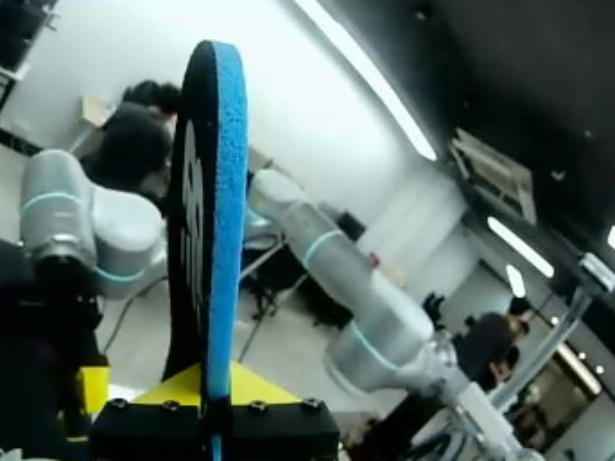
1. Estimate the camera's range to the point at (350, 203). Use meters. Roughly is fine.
The camera is 4.84 m from the point at (350, 203).
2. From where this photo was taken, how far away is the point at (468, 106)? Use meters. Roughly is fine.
Somewhere near 4.31 m.
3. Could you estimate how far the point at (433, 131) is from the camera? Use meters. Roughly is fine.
That's 4.31 m.
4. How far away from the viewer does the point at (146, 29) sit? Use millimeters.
It's roughly 2508 mm from the lens.
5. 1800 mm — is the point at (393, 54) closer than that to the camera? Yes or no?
No.
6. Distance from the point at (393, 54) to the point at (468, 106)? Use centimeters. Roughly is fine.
It's about 145 cm.
